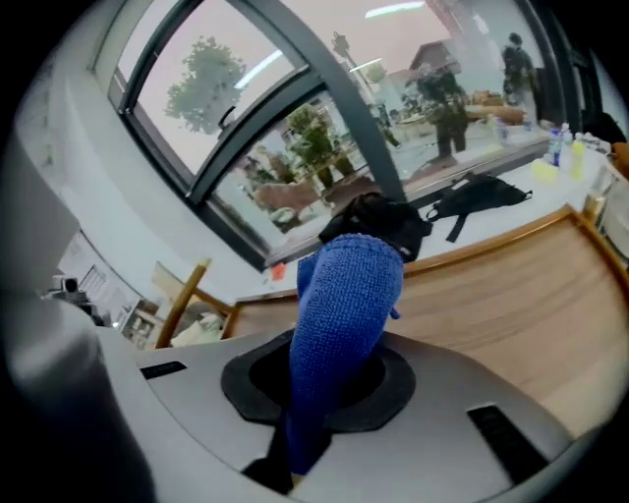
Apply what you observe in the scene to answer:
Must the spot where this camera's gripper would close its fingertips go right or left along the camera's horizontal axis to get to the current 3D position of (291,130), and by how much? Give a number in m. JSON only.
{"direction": "left", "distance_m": 0.113}

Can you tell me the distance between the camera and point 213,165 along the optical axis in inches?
21.24

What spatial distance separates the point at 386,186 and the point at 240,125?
2.002 feet

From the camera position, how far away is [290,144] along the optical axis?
55.3 cm

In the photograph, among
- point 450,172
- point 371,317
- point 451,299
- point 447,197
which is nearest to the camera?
point 371,317

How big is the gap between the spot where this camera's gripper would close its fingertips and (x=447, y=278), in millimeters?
143

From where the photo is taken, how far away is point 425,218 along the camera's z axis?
0.52m

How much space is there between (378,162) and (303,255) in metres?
0.61

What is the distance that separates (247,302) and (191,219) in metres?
0.69

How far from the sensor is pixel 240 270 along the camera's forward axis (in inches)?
33.14

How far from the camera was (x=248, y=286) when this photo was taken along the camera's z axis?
0.86 m

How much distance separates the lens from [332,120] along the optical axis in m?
0.47

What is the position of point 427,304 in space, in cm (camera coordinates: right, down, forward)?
(10.7, 5.5, 12.6)

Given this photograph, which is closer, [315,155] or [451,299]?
[451,299]

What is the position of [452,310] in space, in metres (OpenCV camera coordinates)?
(0.124, 0.058, 0.106)

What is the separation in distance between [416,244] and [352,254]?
0.52 m

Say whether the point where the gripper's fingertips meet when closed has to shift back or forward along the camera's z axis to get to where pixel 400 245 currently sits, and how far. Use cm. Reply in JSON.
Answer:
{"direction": "forward", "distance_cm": 37.6}

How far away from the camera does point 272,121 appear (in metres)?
0.44

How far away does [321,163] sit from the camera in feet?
1.99

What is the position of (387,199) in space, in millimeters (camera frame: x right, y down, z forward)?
(260, -192, 531)

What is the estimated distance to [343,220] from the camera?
55.1 centimetres

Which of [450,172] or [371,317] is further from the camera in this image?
[450,172]

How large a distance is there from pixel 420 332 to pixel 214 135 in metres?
0.88

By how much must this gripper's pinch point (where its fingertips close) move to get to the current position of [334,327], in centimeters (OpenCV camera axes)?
(1.2, -2.4, -5.5)

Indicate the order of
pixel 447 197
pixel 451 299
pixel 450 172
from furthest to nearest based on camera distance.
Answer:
1. pixel 450 172
2. pixel 447 197
3. pixel 451 299

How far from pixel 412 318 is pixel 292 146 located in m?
0.70
